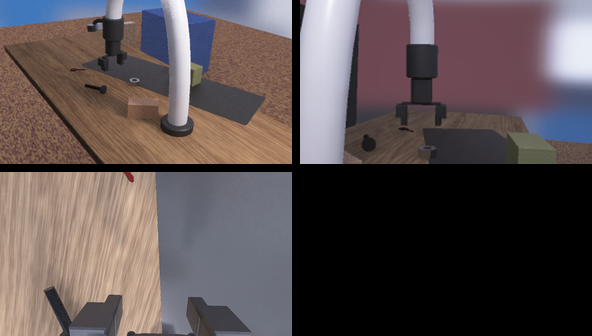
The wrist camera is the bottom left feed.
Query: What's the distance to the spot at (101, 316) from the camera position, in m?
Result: ~0.090 m
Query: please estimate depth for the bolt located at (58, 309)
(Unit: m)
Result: ~0.156 m
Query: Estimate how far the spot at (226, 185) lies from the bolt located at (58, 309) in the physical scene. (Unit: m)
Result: ~0.245 m
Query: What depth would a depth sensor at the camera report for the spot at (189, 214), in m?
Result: ~0.155 m
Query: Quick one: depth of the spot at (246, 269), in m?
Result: ~0.169 m
